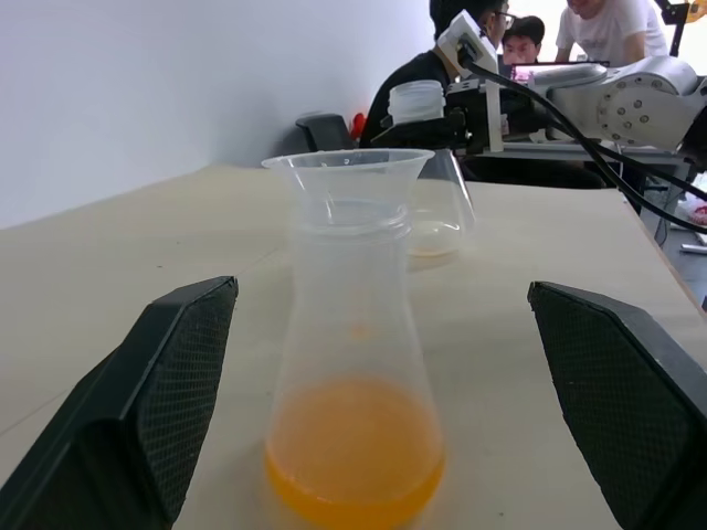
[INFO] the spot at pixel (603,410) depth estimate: 72 mm
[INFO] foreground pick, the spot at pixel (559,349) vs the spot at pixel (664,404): the spot at pixel (664,404)
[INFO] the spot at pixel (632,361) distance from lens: 66 mm
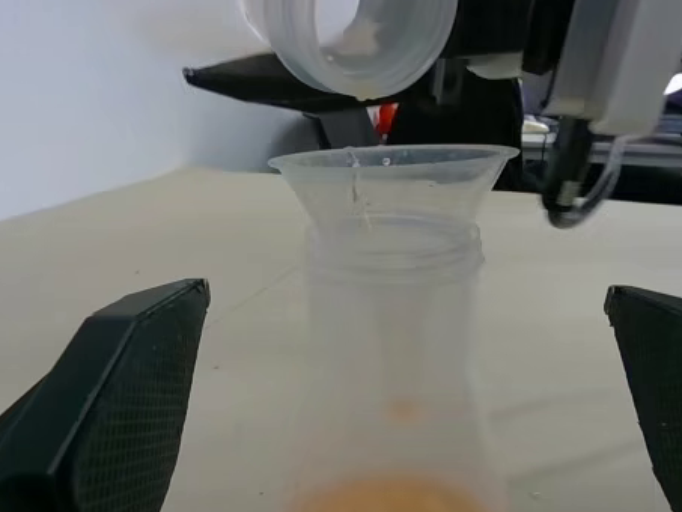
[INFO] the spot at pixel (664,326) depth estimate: 83 mm
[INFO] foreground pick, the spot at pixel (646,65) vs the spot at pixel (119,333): the spot at pixel (119,333)
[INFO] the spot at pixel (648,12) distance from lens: 137 mm
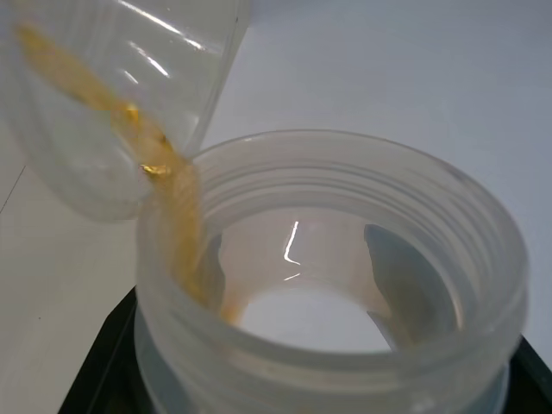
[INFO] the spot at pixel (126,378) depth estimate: 65 mm
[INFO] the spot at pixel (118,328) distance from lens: 72 mm
